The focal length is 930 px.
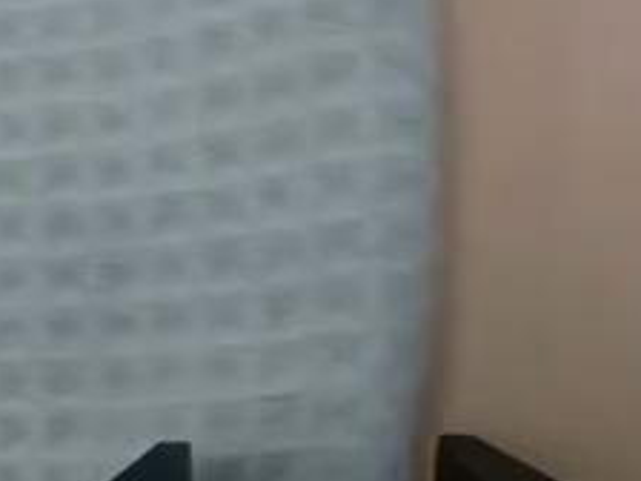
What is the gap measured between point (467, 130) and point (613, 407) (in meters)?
0.039

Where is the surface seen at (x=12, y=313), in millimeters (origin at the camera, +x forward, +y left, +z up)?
(122, 42, -10)

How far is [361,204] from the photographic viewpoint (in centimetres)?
11.8

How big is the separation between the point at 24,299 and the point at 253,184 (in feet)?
0.114

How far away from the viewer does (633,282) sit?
11.7cm

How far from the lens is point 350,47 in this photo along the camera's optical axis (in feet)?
0.393

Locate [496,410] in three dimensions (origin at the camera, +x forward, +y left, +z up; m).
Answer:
(0.117, -0.022, -0.021)

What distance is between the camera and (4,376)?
121mm

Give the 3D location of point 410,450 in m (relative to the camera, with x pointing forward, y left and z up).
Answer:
(0.116, -0.011, -0.027)

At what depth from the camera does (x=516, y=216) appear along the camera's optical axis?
119mm

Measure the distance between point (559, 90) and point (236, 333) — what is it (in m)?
0.050

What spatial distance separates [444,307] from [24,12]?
6.9 centimetres

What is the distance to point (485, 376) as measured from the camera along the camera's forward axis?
0.386 feet

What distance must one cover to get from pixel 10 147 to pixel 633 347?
0.278ft

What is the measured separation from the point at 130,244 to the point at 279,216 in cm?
2.0

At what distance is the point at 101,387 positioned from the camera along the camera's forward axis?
4.70 inches

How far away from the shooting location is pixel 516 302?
118mm

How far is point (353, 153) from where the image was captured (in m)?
0.119
